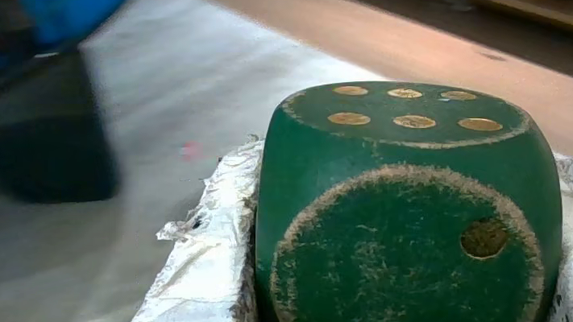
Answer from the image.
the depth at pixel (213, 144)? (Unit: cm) Around 125.3 centimeters
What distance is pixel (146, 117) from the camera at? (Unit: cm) Around 138.5 centimeters
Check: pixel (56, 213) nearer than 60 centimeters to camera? No
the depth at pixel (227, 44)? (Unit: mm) Around 1637 millimeters
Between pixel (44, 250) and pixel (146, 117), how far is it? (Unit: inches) Around 17.7 inches
